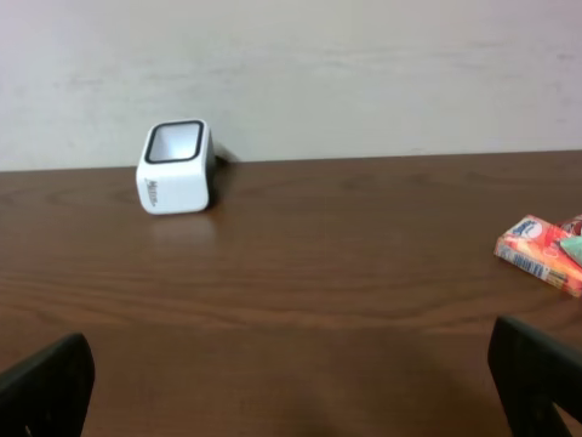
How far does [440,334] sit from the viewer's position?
304mm

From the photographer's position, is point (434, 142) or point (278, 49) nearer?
point (278, 49)

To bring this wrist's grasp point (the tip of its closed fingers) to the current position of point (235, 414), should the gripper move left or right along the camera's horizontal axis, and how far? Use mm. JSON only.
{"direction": "left", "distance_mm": 34}

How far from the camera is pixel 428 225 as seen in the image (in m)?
0.432

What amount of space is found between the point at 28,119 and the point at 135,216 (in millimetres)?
300

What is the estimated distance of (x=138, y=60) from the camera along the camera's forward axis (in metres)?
0.553

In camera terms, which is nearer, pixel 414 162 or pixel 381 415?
pixel 381 415

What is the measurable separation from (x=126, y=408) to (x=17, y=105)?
56.3 centimetres

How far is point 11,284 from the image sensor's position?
0.399 m

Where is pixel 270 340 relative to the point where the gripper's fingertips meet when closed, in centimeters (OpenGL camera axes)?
(-1.3, -6.2, -21.7)

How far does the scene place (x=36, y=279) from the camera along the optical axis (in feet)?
1.317

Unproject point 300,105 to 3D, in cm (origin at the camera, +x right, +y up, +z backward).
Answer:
(1.3, 16.2, -56.1)

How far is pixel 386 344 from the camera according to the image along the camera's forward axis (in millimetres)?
300

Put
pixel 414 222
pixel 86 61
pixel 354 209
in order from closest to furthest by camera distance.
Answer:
pixel 414 222, pixel 354 209, pixel 86 61

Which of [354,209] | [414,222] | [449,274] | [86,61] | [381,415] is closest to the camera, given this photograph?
[381,415]

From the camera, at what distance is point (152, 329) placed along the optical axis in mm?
330

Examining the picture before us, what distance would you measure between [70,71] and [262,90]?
29.0 centimetres

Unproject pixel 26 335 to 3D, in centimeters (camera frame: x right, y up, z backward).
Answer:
(-23.1, -10.2, -33.5)

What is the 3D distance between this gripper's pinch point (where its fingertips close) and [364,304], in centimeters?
25.5

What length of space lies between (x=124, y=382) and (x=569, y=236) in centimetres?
38.8

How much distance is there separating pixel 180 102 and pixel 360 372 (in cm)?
46.2

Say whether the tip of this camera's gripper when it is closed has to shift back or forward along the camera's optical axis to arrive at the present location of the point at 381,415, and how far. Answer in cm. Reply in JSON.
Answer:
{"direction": "forward", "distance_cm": 15.7}

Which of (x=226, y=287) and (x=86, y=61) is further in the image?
(x=86, y=61)

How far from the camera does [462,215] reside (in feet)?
1.443

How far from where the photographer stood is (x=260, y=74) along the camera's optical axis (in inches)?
21.45

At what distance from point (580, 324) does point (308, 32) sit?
432mm

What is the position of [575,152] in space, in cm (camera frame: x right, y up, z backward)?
(39.7, 9.2, -55.4)
